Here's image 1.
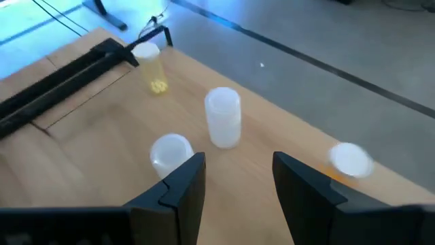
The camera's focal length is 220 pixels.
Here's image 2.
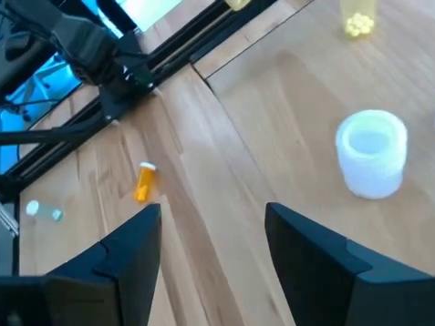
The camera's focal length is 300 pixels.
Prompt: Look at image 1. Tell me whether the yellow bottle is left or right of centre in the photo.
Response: Left

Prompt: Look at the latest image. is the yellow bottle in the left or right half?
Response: Right

